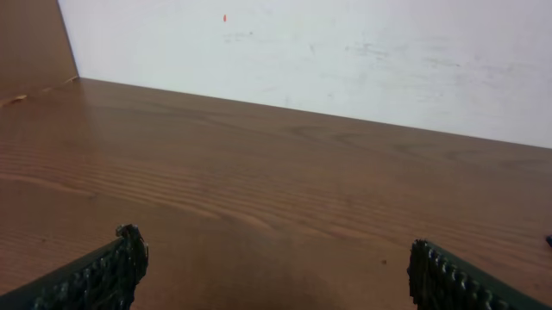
What's the camera's distance to the spot at column 303, row 212?
[a] 721 millimeters
[b] 349 millimeters
b
What's the distance from my viewpoint to the spot at column 191, row 40?
[a] 1207 millimeters
[b] 570 millimeters
b
In this picture, how far from the camera is the spot at column 203, row 60?
[a] 587 millimeters
[b] 1169 millimeters
[c] 2326 millimeters
a
